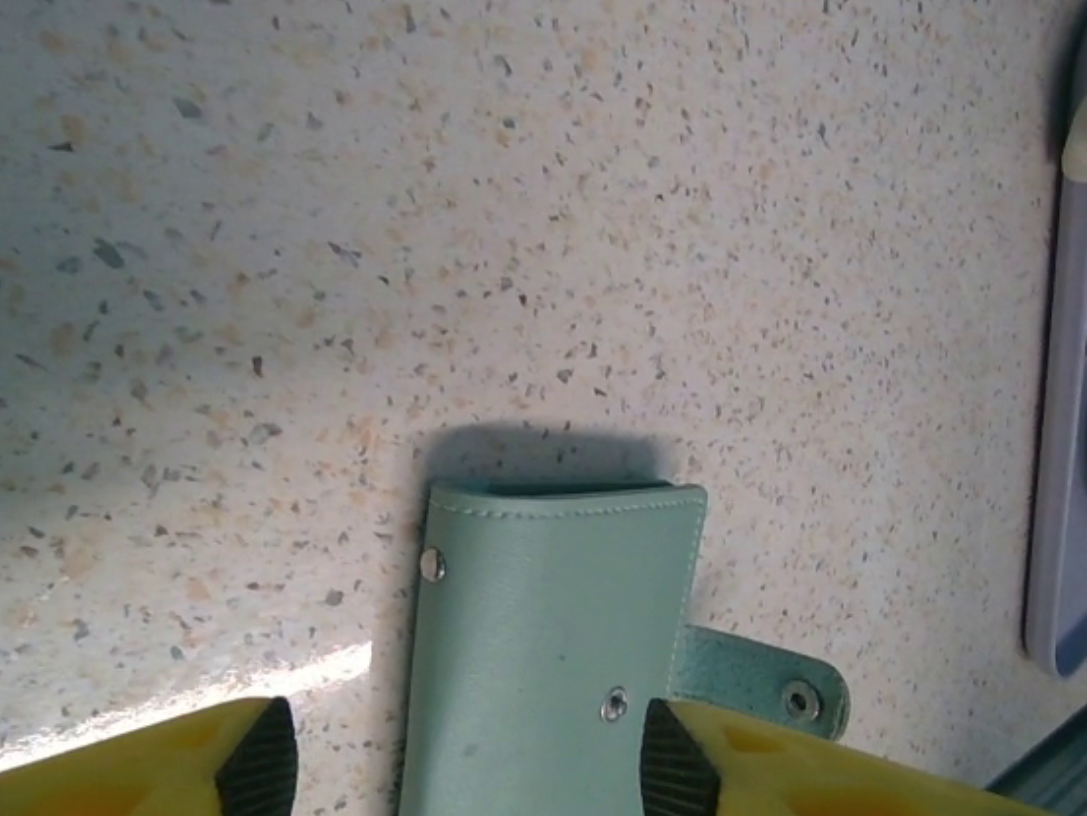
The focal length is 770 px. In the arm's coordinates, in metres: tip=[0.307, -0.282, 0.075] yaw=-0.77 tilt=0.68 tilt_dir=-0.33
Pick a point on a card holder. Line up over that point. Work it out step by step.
Card holder: pixel (547, 695)
Spot straight below the gripper: (271, 586)
Offset right in the picture ≈ 0.054 m
Offset up in the picture ≈ -0.031 m
Picture right, in the arm's axes = (cos(yaw), sin(yaw)) = (cos(-0.77), sin(-0.77)) = (0.718, -0.696)
Picture up, in the arm's axes = (-sin(yaw), cos(yaw)) = (0.696, 0.718)
Move = offset right * picture right + offset up * picture up = 0.054 * (0.718, -0.696) + (-0.031) * (0.696, 0.718) = (0.017, -0.060) m
Goal = tip + move = (0.307, -0.282) + (0.017, -0.060) = (0.324, -0.342) m
Length of the move = sqrt(0.017^2 + (-0.060)^2) = 0.062 m
Already lined up (within 0.02 m)? 0.062 >= 0.02, so no
